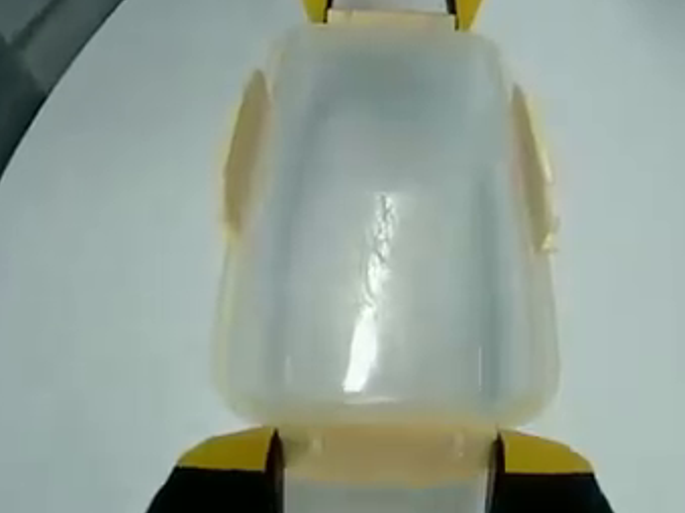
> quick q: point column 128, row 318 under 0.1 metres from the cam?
no
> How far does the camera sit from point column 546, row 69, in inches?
10.1 inches
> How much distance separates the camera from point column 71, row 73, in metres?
0.282 metres
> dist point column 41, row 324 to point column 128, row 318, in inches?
2.5 inches
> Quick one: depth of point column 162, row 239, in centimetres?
21.6 centimetres
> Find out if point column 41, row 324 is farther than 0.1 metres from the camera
yes
